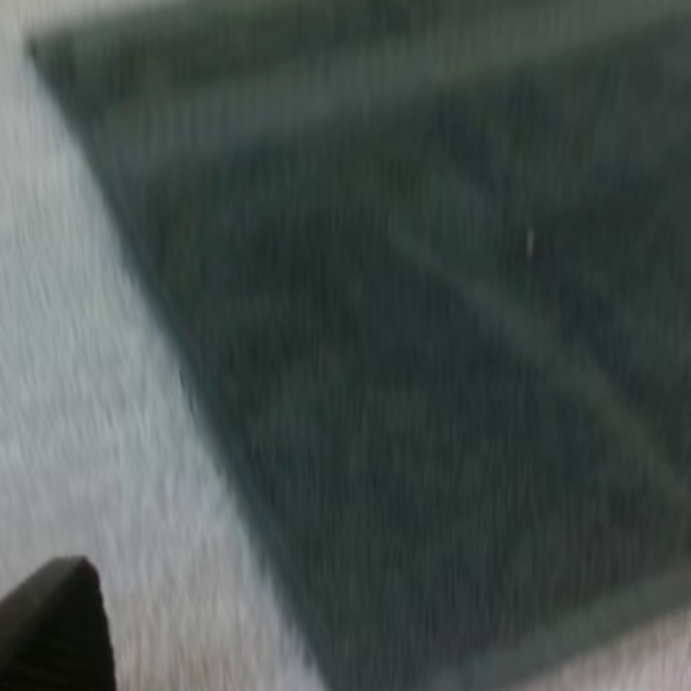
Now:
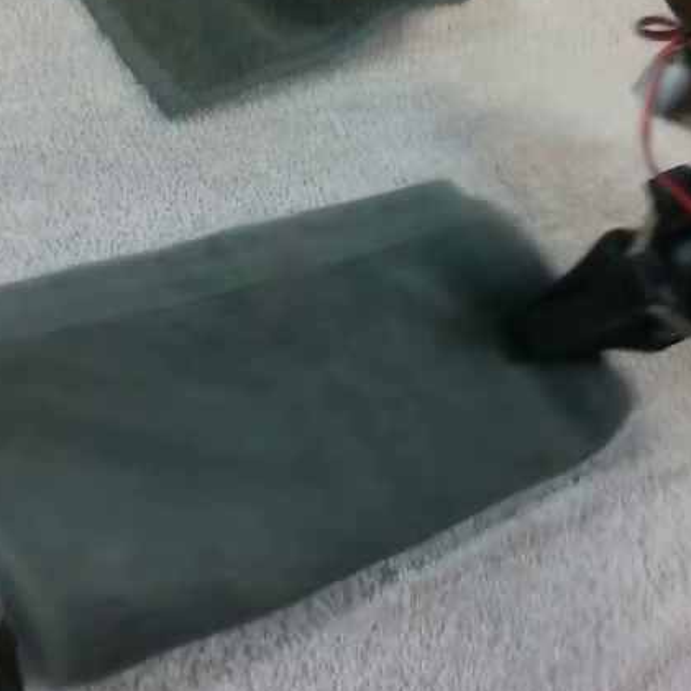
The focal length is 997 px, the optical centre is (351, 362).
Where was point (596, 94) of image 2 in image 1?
out of view
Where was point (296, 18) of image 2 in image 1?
out of view
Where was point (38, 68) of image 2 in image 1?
out of view
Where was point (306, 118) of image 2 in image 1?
out of view
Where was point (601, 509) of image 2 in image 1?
out of view
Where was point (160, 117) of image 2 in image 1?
out of view
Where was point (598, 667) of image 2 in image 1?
out of view
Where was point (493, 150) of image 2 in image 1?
out of view
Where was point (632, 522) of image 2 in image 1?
out of view
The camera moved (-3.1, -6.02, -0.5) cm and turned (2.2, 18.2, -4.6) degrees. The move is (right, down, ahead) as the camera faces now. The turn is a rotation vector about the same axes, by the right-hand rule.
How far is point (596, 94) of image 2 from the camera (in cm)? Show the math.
Match in image 1: out of view, so can't triangulate
Estimated depth ≈ 57.7 cm
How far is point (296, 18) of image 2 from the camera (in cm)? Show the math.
Match in image 1: out of view, so can't triangulate
Estimated depth ≈ 47.3 cm
